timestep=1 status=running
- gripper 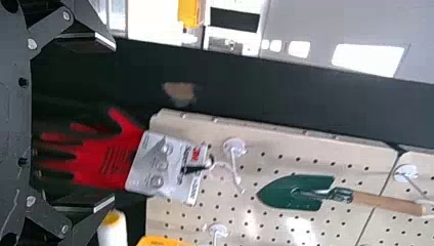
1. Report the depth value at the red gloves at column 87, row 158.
~26.6 centimeters
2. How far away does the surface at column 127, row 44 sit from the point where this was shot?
~35.3 centimeters
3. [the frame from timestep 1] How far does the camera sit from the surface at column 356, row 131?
~37.7 centimeters
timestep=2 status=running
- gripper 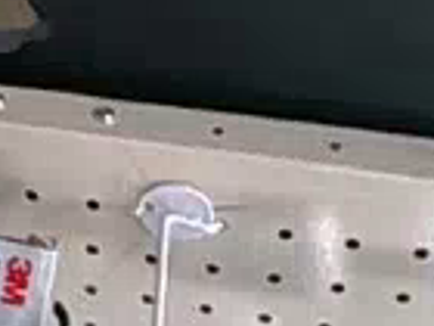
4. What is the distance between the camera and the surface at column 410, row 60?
~29.7 centimeters
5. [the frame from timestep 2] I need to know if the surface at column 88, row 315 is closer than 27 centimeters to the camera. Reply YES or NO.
NO
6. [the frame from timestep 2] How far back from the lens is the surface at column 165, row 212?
~30.1 centimeters
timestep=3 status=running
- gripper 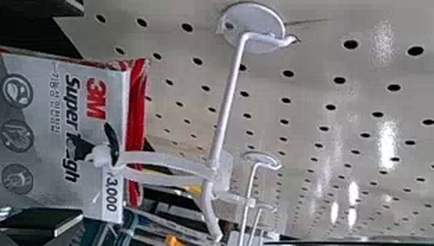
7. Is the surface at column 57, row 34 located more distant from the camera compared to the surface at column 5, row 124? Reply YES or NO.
YES
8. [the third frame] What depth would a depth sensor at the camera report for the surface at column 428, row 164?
~22.4 centimeters
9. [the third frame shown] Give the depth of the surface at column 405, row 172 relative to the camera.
~24.7 centimeters
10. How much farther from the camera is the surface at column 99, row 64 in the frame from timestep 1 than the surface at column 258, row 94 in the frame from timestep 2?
5.2 centimeters
